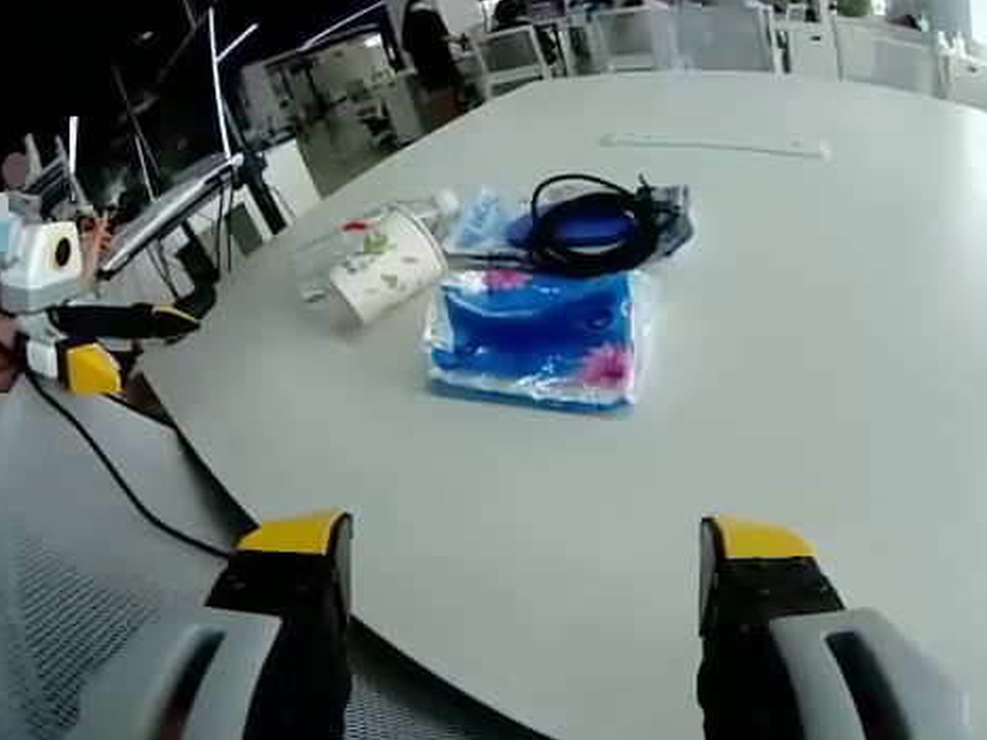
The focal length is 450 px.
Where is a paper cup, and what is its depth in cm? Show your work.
Pixel: (398, 261)
Edges: (344, 299), (430, 232)
Size in pixels = √((430 - 344)² + (299 - 232)²) = 109 px
Physical size ≈ 8.5 cm
Depth = focal length · physical size / size in pixels = 450 · 8.5 / 109 = 35.1 cm
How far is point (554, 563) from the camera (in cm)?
17.4
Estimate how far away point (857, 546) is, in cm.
13.3
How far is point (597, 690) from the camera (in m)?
0.126
